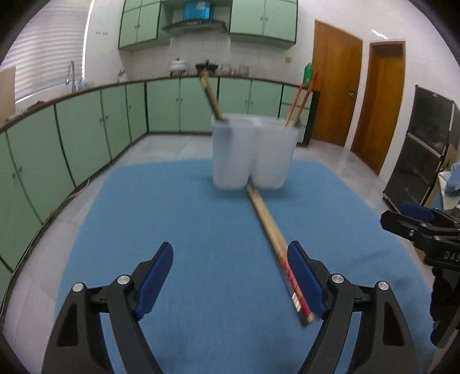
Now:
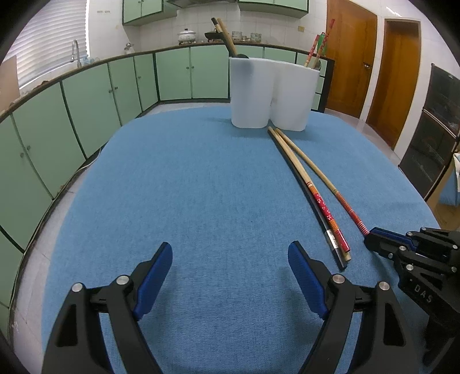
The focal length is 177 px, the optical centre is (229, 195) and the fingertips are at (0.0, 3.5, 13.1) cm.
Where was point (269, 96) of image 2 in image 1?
[248, 158]
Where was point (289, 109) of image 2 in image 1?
[268, 169]
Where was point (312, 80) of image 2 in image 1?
[291, 141]
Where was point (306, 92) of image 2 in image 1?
[284, 152]
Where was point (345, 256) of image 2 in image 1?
[307, 318]
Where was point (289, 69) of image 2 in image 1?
[268, 132]
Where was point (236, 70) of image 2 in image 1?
[218, 136]
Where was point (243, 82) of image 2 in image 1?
[224, 148]
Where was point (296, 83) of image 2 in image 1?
[275, 145]
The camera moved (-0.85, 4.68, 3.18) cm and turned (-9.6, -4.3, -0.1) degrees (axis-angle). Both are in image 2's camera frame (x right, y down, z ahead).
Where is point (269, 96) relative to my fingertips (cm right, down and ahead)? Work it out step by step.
Match in image 1: (248, 158)
Lens distortion: too large to triangulate
Depth by eye ≈ 24.1 cm
Right of the camera ≈ 6.2 cm
Down from the camera ≈ -15.6 cm
Offset = (right, down, depth) − fingertips = (6.2, -15.6, 24.1) − (0.0, 3.5, 13.1) = (6.2, -19.1, 11.0) cm
Between the fingers? no
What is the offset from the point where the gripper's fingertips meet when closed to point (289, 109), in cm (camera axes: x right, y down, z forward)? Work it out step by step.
Match in image 1: (268, 169)
Lens distortion: too large to triangulate
Depth by eye ≈ 25.8 cm
Right of the camera ≈ 10.0 cm
Down from the camera ≈ -14.3 cm
Offset = (right, down, depth) − fingertips = (10.0, -14.3, 25.8) − (0.0, 3.5, 13.1) = (10.0, -17.8, 12.7) cm
Between the fingers? no
